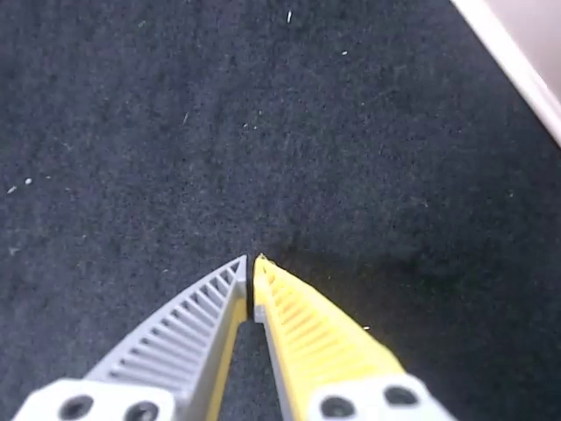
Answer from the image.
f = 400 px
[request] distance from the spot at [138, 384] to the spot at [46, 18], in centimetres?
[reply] 14
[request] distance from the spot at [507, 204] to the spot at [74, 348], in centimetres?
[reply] 16
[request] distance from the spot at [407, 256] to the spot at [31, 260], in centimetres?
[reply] 13
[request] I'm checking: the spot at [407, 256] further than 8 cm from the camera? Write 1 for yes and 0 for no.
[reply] 1
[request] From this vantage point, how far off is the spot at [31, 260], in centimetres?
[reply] 14
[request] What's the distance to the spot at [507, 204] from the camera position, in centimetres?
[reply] 13
